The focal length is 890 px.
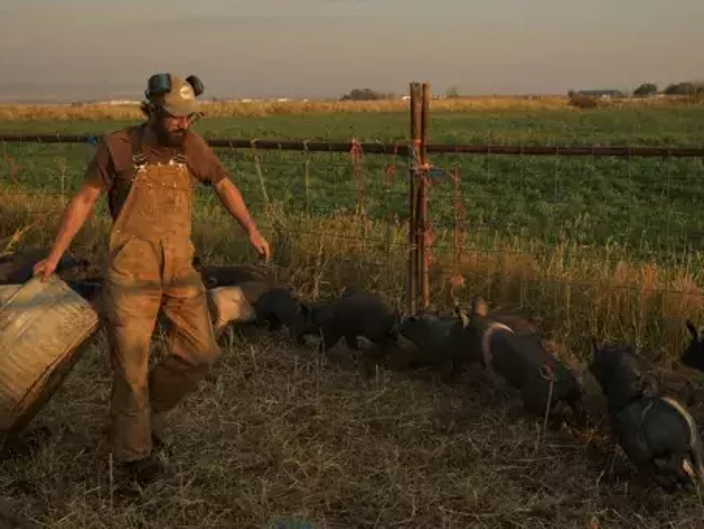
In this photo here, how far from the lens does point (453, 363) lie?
6041 mm

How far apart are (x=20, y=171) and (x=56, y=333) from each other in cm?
1826

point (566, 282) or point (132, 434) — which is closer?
point (132, 434)

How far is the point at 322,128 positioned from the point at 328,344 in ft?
113

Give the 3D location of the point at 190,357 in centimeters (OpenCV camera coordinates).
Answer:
(-85, 49, 469)

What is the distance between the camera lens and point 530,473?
4.66 meters

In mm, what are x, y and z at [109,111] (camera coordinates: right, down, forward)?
(-14059, -8882, 51804)

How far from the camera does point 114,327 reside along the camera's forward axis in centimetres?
447

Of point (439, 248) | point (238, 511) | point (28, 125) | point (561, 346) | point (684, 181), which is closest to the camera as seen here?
point (238, 511)

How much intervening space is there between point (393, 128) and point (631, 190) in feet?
74.1

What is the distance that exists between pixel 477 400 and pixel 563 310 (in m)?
1.50

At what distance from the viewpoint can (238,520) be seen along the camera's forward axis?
4.16m

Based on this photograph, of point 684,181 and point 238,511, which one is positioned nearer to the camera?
point 238,511

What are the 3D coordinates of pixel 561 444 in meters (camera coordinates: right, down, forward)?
(1.18, 1.01, 4.97)

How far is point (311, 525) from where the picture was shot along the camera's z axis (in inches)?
159

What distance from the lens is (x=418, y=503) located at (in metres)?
4.29

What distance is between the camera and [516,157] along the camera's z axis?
71.6 ft

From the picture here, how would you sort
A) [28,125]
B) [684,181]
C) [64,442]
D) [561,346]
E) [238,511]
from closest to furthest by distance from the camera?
[238,511]
[64,442]
[561,346]
[684,181]
[28,125]

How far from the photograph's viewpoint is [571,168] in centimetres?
1983

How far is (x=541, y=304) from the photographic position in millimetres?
7108

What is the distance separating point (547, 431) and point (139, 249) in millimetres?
2521

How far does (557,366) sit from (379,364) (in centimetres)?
160

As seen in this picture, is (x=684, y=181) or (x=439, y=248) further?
(x=684, y=181)
